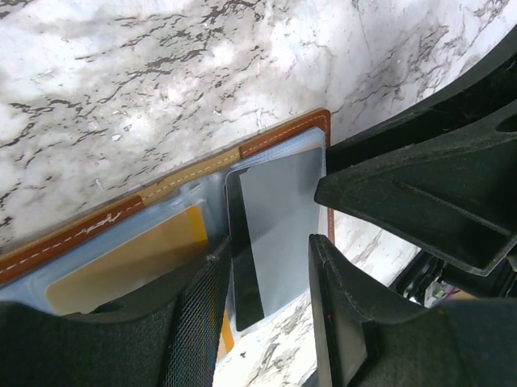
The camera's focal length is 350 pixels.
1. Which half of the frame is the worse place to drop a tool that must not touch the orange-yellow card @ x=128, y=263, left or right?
left
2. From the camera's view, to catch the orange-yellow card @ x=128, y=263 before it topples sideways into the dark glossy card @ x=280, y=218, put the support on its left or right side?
right
